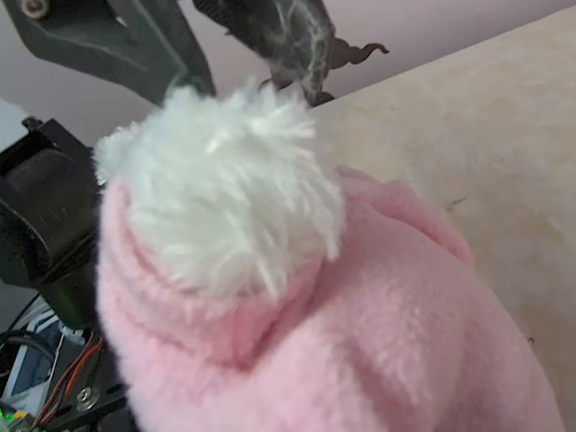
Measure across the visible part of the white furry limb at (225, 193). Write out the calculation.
Physical size ≈ 3.0 cm
Edge pixels: (143, 245), (316, 136)
Size in pixels = √((316 − 143)² + (245 − 136)²) = 204 px
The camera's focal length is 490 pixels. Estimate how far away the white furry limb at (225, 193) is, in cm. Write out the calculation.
Distance from the camera = focal length × physical size / size in pixels = 490 × 3.0 / 204 = 7.2 cm
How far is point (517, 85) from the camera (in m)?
0.558
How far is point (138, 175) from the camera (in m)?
0.071
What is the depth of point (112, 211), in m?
0.070
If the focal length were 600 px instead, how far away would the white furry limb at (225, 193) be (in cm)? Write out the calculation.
Distance from the camera = focal length × physical size / size in pixels = 600 × 3.0 / 204 = 8.8 cm
